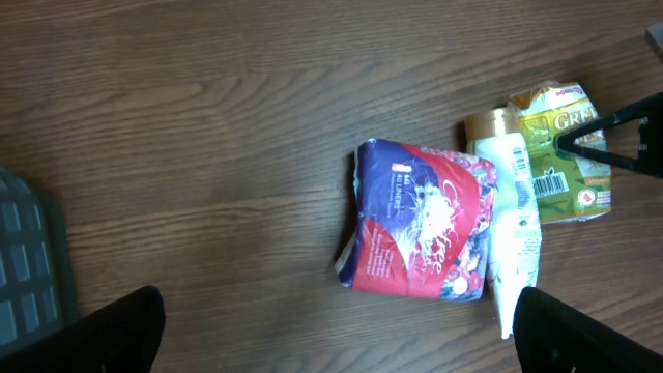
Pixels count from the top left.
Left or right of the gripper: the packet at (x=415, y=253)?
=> right
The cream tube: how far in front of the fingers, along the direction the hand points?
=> 9.0 inches
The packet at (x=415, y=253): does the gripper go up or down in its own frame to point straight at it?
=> down
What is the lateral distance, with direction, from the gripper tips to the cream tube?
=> right by 5.9 inches
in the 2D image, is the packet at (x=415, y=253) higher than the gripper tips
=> yes
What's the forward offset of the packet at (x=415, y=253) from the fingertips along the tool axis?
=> 6.1 inches
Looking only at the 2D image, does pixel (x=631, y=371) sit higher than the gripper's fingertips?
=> no
